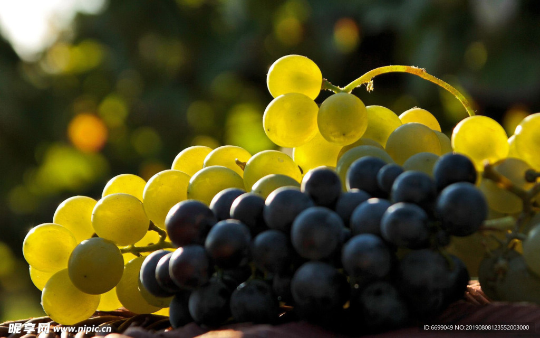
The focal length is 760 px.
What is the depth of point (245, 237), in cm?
23.5
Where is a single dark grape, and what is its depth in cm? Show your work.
Location: (461, 208)
Edges: (460, 182), (462, 235)
Size in the image = √((462 - 460)² + (235 - 182)²) = 53 px
Actual size ≈ 1.6 cm
Depth = focal length × actual size / size in the image = 760 × 1.6 / 53 = 22.9 cm
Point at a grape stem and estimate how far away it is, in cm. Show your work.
Location: (399, 68)
Edges: (323, 80), (468, 101)
Size in the image = √((468 - 323)² + (101 - 80)²) = 147 px
Actual size ≈ 5.7 cm
Depth = focal length × actual size / size in the image = 760 × 5.7 / 147 = 29.5 cm
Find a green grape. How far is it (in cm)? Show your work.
Location: (269, 167)
Edges: (243, 170), (296, 163)
Size in the image = √((296 - 243)² + (170 - 163)²) = 53 px
Actual size ≈ 1.9 cm
Depth = focal length × actual size / size in the image = 760 × 1.9 / 53 = 27.2 cm
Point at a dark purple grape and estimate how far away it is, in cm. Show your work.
Location: (316, 232)
Edges: (299, 254), (333, 211)
Size in the image = √((333 - 299)² + (254 - 211)²) = 55 px
Actual size ≈ 1.6 cm
Depth = focal length × actual size / size in the image = 760 × 1.6 / 55 = 22.1 cm
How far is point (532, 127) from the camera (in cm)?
25.0
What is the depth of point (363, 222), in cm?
22.8
